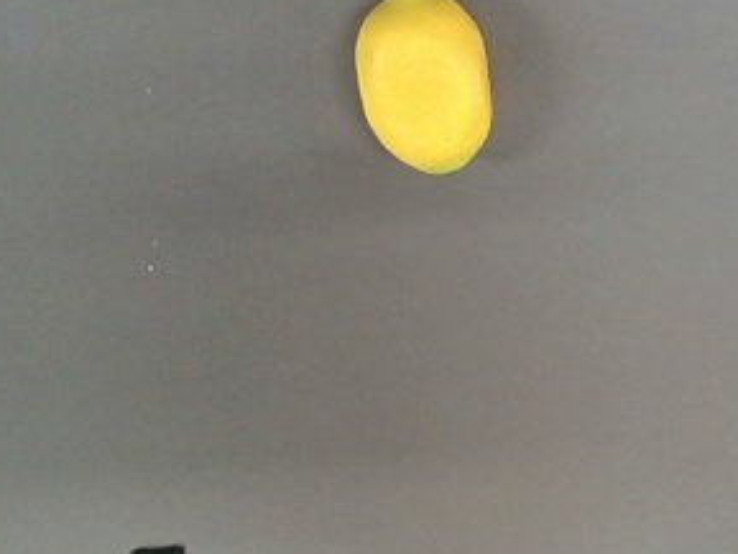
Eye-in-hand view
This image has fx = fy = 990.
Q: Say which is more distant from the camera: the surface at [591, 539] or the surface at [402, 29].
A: the surface at [591, 539]
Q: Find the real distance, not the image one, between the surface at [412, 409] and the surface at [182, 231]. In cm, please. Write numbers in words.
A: sixteen centimetres
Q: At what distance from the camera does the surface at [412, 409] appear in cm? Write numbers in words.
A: fifty-seven centimetres
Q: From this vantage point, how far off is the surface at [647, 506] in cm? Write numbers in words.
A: fifty-seven centimetres
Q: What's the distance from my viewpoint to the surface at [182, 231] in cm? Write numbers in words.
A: fifty-five centimetres
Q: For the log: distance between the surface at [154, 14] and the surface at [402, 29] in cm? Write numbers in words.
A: fourteen centimetres
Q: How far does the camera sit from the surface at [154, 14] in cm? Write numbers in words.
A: fifty centimetres
